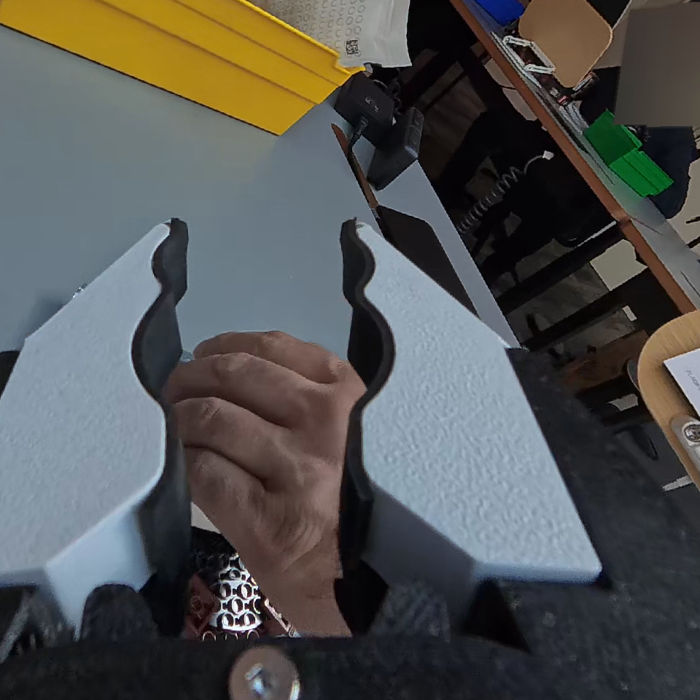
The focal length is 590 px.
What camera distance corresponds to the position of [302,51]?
446 millimetres

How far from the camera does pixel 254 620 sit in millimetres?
266

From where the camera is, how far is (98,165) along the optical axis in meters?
0.348

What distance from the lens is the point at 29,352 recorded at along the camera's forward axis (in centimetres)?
8.7

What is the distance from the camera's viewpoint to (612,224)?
78.14 inches

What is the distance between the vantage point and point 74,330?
0.303 ft

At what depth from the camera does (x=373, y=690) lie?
2.16 inches

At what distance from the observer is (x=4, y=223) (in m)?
0.278

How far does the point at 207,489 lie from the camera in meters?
0.195
